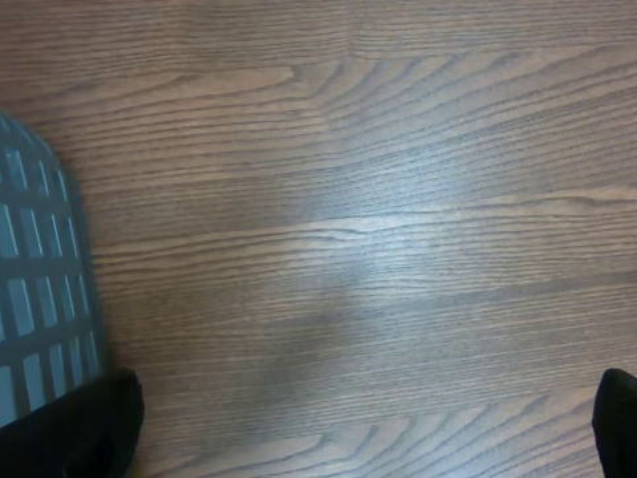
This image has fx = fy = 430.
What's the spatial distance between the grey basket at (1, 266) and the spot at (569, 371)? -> 38.3 centimeters
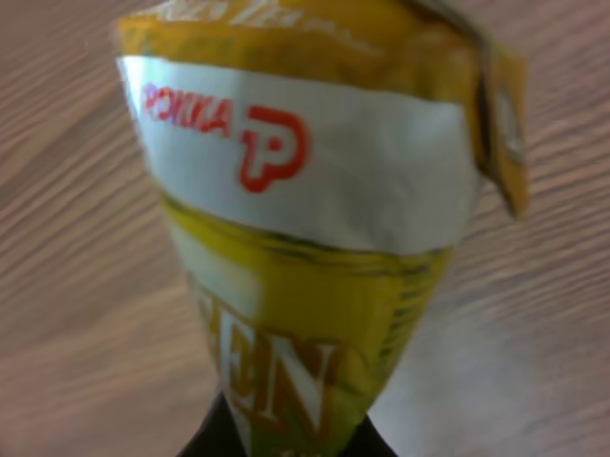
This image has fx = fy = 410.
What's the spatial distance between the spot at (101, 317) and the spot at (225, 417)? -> 23.7 centimeters
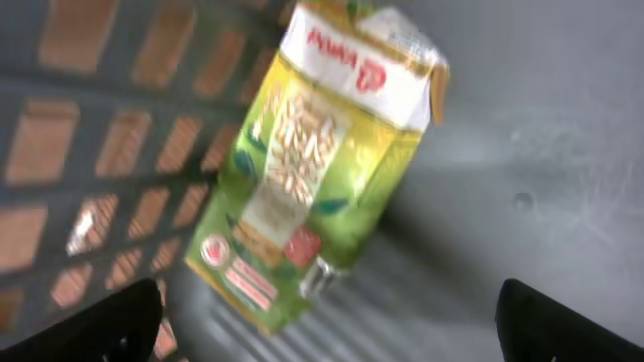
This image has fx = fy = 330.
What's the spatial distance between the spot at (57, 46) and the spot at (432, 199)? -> 13.5 centimeters
